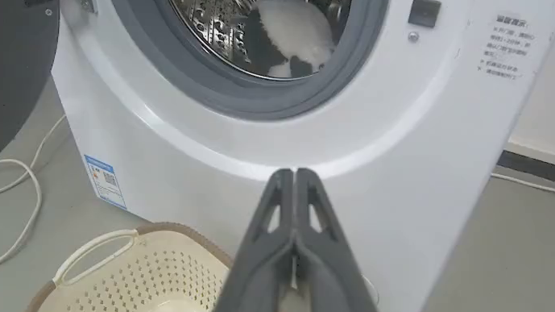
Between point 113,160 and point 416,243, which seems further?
point 113,160

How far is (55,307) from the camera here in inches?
19.25

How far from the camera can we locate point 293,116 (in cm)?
45.6

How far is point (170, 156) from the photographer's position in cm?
57.8

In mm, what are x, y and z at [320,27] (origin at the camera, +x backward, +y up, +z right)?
(-645, 212, 69)

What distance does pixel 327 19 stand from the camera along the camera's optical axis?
0.708 metres

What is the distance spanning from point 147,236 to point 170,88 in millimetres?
210

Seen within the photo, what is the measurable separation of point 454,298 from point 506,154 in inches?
16.13

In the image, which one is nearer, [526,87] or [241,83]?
[526,87]

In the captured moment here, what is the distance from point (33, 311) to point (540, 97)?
94.8 centimetres

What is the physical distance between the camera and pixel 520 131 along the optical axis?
2.802 feet

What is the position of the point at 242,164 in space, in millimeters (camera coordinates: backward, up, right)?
(-528, -12, -47)

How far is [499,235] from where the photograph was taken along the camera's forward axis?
0.761m

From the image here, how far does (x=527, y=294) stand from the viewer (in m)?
0.658

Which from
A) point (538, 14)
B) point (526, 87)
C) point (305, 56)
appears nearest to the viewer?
point (538, 14)

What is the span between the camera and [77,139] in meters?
0.670

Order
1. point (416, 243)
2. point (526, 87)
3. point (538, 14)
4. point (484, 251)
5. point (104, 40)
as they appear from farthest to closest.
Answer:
point (484, 251) → point (104, 40) → point (416, 243) → point (526, 87) → point (538, 14)

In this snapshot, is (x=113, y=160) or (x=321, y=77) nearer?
(x=321, y=77)

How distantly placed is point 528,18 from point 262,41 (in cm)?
42.8

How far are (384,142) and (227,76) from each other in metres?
0.244

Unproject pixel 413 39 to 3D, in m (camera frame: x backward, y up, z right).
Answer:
(-0.340, 0.101, 0.118)

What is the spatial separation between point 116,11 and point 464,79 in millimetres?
407

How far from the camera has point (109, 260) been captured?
1.761 ft
